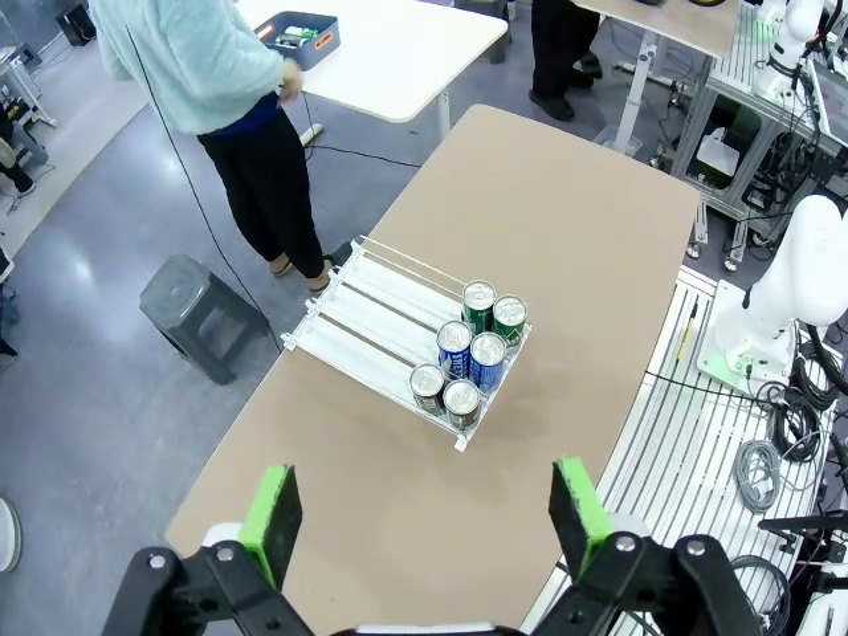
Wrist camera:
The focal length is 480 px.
Prompt: Tell me if the blue can @ <486, 345> would slide into a 10 cm opening without touching the sides.
Response: yes

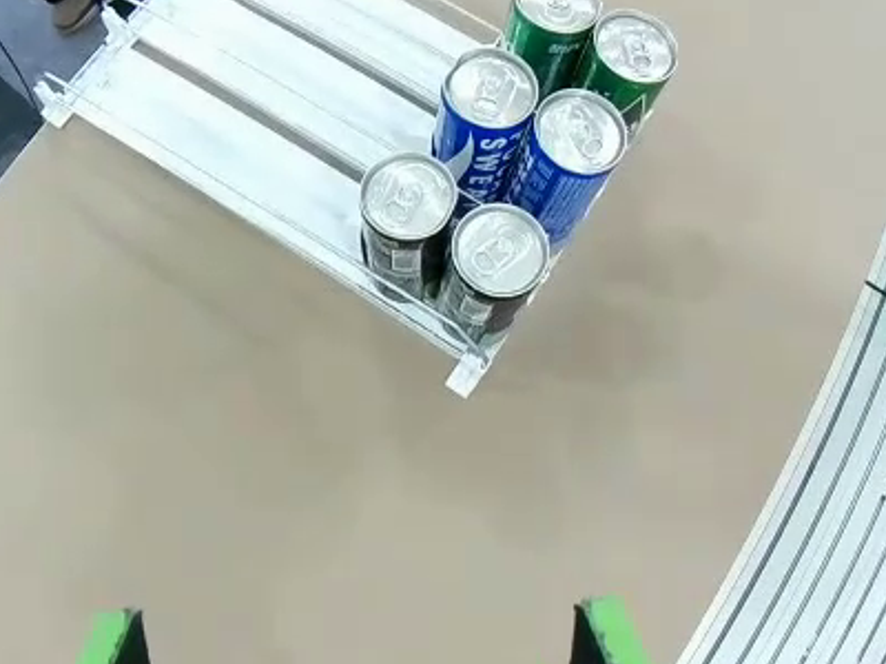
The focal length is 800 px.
Prompt: Tell me if the black can @ <410, 189> would slide into a 3 cm opening without touching the sides.
Response: no

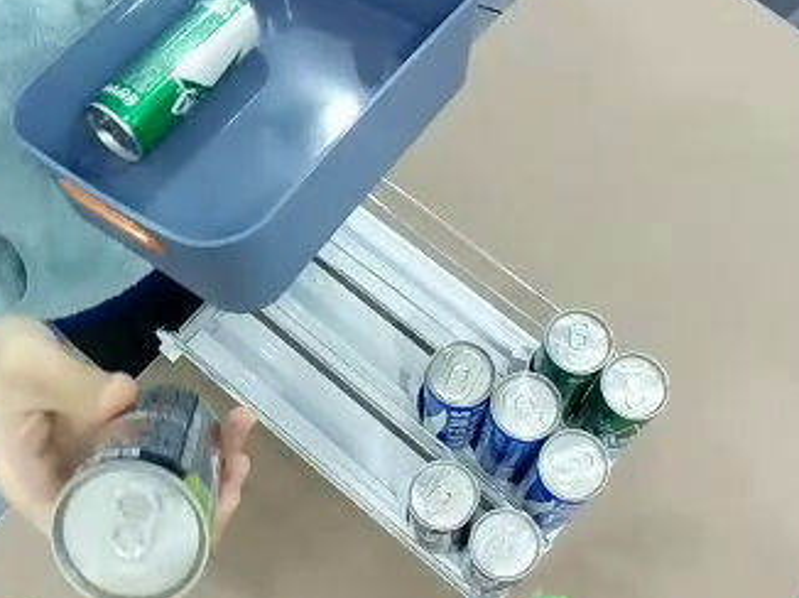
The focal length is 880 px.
Prompt: Tell me if the can @ <167, 82> would slide into a 3.3 cm opening without touching the sides.
Response: no

